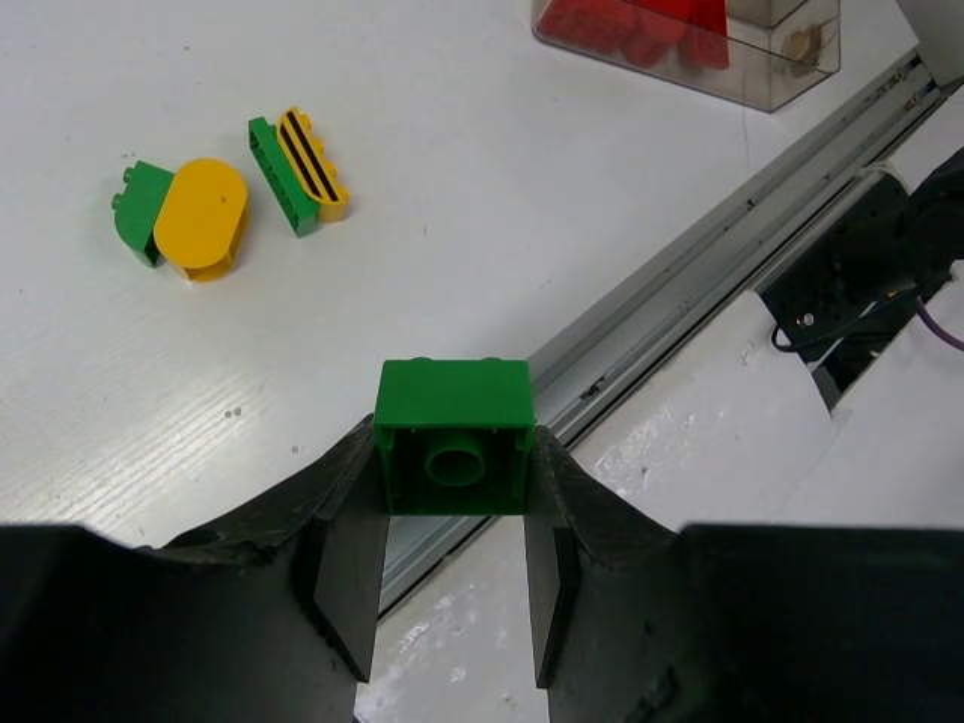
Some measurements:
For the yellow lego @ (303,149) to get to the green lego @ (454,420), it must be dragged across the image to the right.
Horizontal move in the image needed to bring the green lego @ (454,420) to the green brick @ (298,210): left.
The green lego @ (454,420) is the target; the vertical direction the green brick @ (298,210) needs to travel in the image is down.
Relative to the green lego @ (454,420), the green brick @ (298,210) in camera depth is farther.
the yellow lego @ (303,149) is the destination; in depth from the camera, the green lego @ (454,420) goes farther
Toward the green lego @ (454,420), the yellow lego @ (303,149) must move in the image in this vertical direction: down.
